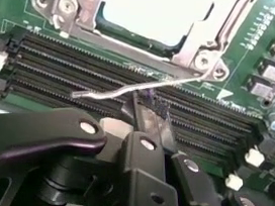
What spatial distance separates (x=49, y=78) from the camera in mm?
209

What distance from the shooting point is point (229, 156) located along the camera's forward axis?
231mm

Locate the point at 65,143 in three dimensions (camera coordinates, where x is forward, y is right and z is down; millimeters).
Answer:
(105, -19, 11)

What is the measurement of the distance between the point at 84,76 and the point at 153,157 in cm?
9.9

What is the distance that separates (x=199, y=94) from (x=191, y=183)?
0.341ft

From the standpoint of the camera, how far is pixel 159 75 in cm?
20.9

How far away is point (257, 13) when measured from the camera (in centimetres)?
19.2

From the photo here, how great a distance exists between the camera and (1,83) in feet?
0.64

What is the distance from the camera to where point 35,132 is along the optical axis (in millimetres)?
101

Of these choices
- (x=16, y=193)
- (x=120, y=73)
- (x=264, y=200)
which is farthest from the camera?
(x=264, y=200)

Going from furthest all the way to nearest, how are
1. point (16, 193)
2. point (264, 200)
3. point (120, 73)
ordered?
point (264, 200) > point (120, 73) > point (16, 193)

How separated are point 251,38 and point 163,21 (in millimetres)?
44

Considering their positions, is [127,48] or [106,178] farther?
[127,48]

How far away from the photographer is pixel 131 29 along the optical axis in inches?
7.48

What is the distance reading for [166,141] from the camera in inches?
5.44

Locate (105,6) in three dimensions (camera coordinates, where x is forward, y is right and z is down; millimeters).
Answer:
(185, -15, -43)

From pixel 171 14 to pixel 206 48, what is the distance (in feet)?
0.08

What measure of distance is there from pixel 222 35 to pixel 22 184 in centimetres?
12.3

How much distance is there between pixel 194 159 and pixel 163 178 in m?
0.13

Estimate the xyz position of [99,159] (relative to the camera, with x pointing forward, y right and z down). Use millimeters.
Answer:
(113, -11, 16)

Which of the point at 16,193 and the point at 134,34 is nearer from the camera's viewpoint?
the point at 16,193

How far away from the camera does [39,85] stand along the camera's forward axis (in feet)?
0.70
